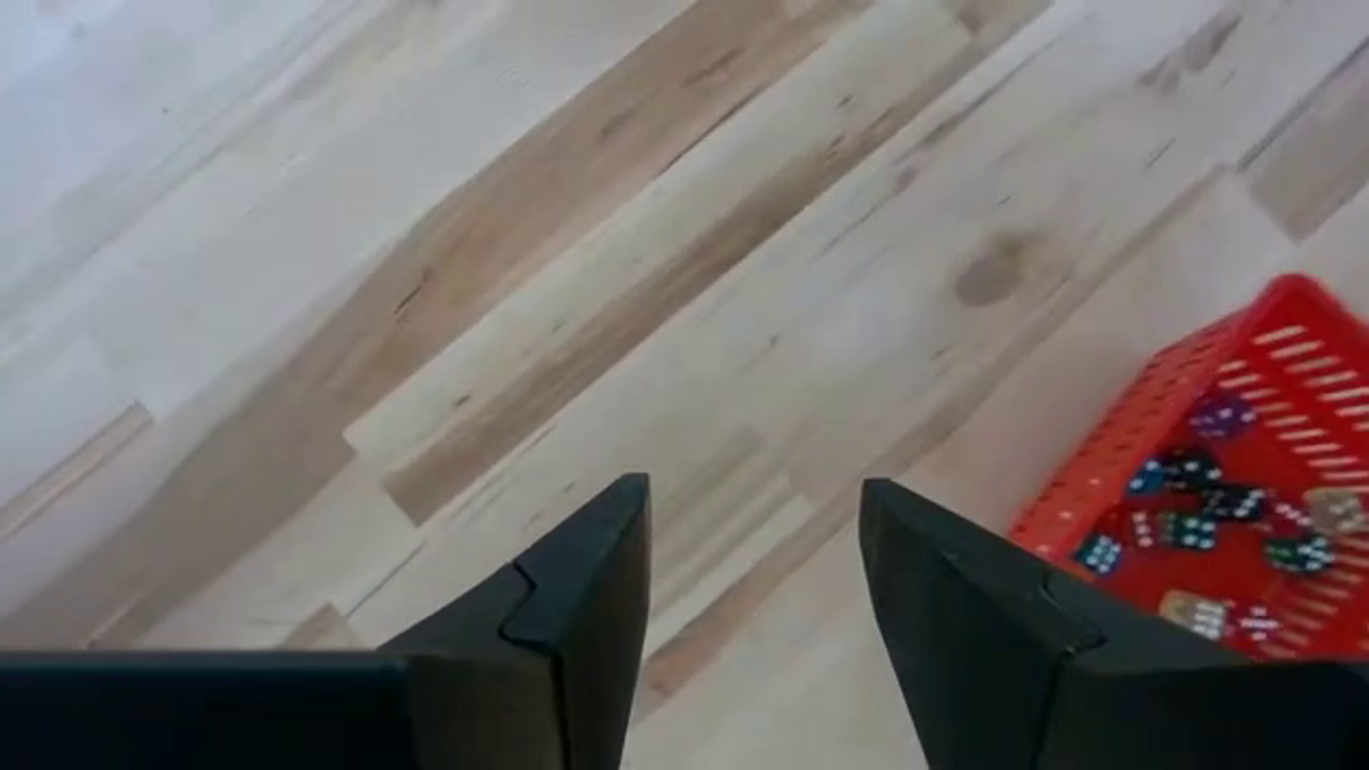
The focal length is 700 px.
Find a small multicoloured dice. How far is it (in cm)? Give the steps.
Pixel: (1224, 413)
Edge pixels: (1202, 436), (1240, 399)
Apparent size = sqrt((1240 - 1202)^2 + (436 - 399)^2) = 53 px
Physical size: about 1.8 cm
Depth = focal length * physical size / apparent size = 700 * 1.8 / 53 = 23.8 cm
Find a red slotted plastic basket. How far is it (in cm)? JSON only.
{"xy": [1280, 353], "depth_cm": 22.7}
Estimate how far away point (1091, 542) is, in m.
0.240
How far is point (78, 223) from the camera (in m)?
0.251
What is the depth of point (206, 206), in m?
0.254
